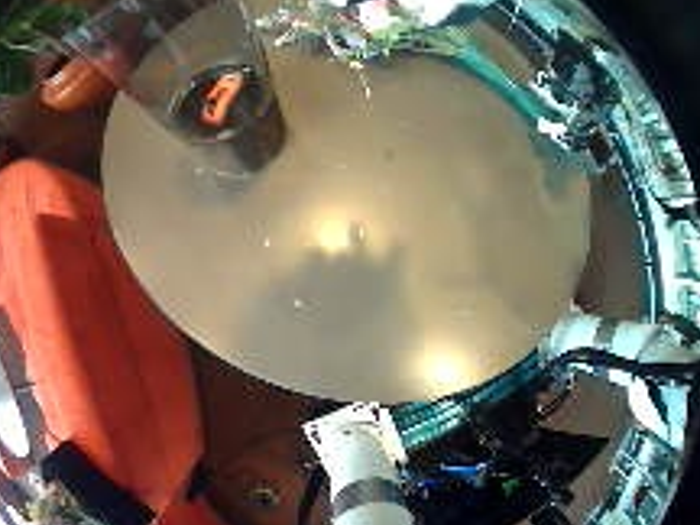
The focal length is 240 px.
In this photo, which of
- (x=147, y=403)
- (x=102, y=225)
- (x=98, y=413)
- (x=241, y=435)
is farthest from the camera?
(x=241, y=435)

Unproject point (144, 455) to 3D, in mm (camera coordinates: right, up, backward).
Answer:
(-596, -578, -397)

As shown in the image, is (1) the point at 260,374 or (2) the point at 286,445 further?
(2) the point at 286,445

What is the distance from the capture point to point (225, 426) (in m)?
0.822

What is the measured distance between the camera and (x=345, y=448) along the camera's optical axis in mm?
288

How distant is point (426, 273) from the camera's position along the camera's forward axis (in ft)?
1.009

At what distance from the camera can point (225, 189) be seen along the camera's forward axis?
286mm

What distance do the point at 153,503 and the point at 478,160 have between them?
1.198 m

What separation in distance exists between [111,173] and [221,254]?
26.0cm

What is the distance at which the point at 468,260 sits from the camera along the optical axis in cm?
31.7

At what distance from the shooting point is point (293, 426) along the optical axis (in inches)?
34.51

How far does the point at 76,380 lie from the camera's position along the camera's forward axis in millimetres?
307

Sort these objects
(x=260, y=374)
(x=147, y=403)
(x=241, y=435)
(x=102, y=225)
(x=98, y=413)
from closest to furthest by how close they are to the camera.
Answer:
(x=260, y=374), (x=98, y=413), (x=147, y=403), (x=102, y=225), (x=241, y=435)

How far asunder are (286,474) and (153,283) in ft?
3.752

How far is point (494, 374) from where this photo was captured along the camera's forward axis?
0.310 meters

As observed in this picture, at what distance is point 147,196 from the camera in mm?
271

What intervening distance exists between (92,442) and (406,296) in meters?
0.854

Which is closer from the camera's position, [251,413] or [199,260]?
[199,260]

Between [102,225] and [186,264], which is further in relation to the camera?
[102,225]

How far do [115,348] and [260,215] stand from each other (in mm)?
660

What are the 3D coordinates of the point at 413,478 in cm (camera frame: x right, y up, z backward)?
(15.0, -38.7, -35.1)

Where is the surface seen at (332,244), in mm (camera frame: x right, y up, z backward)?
(-21, 22, -296)

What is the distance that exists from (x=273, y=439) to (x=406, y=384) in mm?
929
